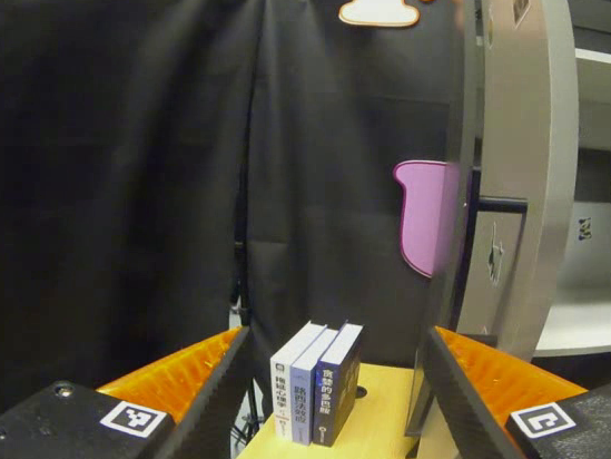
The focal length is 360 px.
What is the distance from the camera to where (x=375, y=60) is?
646 mm

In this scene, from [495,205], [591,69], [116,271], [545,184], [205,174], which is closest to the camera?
[545,184]

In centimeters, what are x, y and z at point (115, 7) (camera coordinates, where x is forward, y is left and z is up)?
(36.4, 29.2, 34.4)

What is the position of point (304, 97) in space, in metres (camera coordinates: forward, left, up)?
(0.702, 0.006, 0.314)

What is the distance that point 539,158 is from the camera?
0.15m

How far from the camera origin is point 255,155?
73.1 cm

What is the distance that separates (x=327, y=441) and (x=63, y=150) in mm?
736

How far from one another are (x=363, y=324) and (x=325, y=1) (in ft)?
2.85

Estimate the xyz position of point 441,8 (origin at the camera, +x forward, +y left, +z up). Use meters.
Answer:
(0.562, -0.277, 0.514)

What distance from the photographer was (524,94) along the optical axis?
0.553 ft

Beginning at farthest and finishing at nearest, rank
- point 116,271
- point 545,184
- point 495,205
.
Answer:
point 116,271, point 495,205, point 545,184

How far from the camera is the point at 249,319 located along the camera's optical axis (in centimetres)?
84.7

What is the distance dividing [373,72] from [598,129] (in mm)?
492

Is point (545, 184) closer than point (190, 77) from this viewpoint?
Yes

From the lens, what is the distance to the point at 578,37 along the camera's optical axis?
0.45 m

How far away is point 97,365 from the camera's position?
0.50 metres

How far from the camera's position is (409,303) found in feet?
2.62

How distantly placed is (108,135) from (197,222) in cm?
28.0

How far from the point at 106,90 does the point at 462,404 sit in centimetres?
55.0

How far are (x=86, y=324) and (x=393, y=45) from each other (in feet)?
2.71

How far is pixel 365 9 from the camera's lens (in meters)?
0.61

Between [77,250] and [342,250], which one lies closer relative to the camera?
[77,250]

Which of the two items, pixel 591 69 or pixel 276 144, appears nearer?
pixel 591 69
